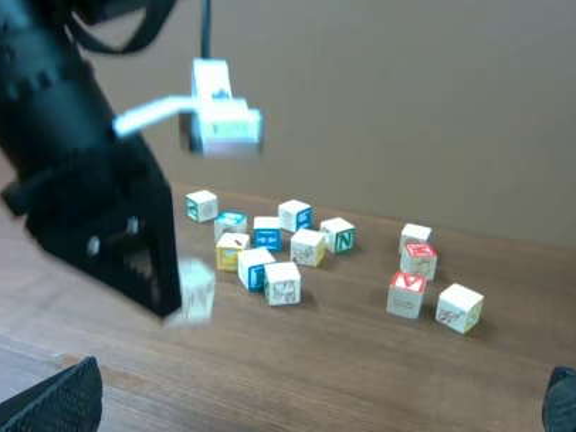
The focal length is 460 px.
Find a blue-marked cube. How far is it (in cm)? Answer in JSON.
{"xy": [294, 212], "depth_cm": 57.2}
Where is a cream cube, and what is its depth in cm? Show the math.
Location: (458, 311)
Edge pixels: (438, 299), (478, 317)
Size in the image = √((478 - 438)² + (317 - 299)²) = 44 px
Physical size ≈ 4.0 cm
Depth = focal length · physical size / size in the image = 460 · 4.0 / 44 = 41.8 cm
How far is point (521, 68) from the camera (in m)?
0.514
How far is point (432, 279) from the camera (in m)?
0.499
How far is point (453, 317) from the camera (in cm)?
42.1
